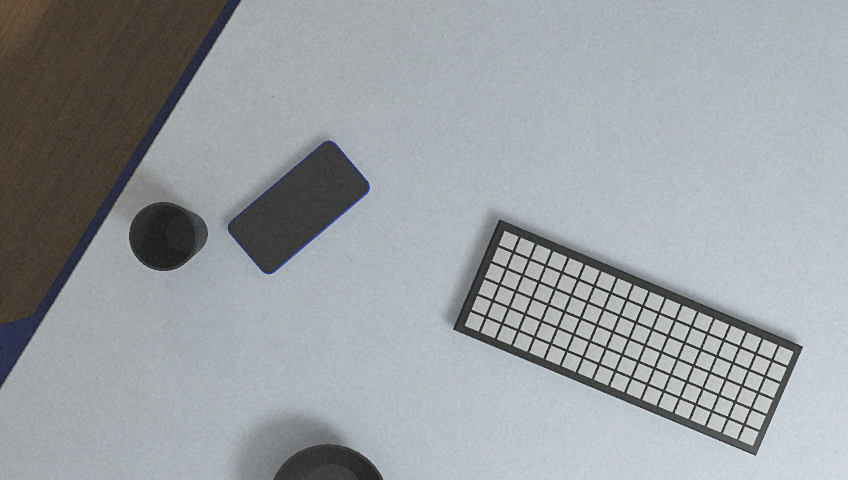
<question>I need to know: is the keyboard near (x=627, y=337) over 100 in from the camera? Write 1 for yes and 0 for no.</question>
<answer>0</answer>
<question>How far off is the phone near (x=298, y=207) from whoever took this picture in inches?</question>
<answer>roughly 45.3 in</answer>
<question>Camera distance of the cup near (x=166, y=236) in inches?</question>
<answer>roughly 45.5 in</answer>
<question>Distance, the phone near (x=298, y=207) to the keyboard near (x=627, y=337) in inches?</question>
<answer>roughly 15.1 in</answer>
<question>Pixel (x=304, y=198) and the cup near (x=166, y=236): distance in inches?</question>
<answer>roughly 6.2 in</answer>
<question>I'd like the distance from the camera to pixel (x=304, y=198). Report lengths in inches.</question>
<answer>roughly 45.2 in</answer>
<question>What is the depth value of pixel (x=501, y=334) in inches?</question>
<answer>roughly 45.1 in</answer>
